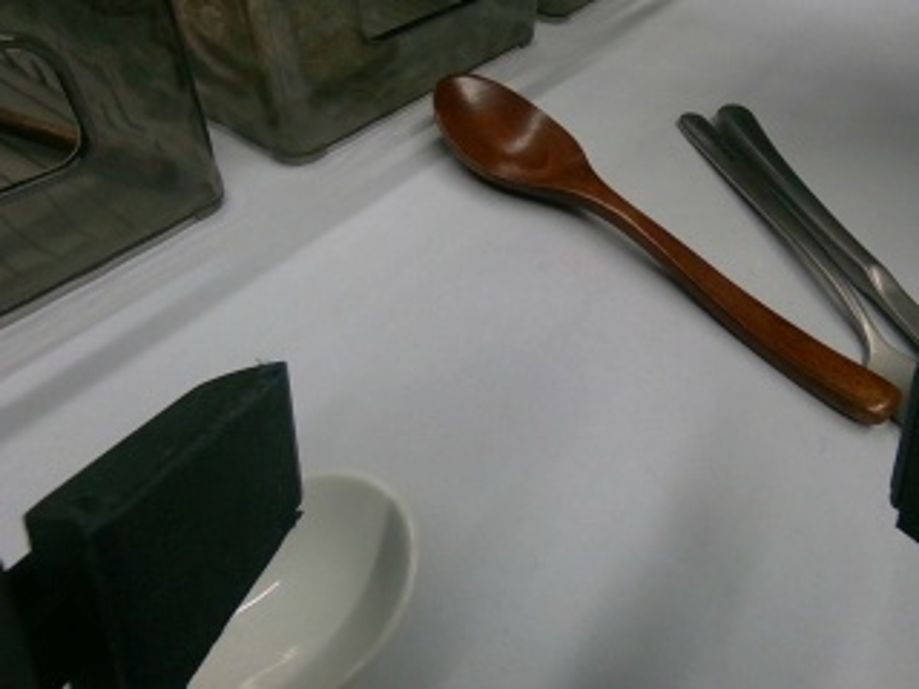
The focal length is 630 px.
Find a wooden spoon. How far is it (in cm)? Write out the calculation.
Position in the image: (506, 139)
Endpoints: (433, 90), (897, 399)
Size in the image = sqrt((897 - 433)**2 + (399 - 90)**2) = 557 px
True size ~ 17.7 cm
Distance = focal length * true size / size in the image = 630 * 17.7 / 557 = 20.0 cm
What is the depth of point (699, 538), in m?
0.140
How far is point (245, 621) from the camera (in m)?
0.118
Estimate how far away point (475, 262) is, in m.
0.191
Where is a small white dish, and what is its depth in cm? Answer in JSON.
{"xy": [323, 610], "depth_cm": 12.1}
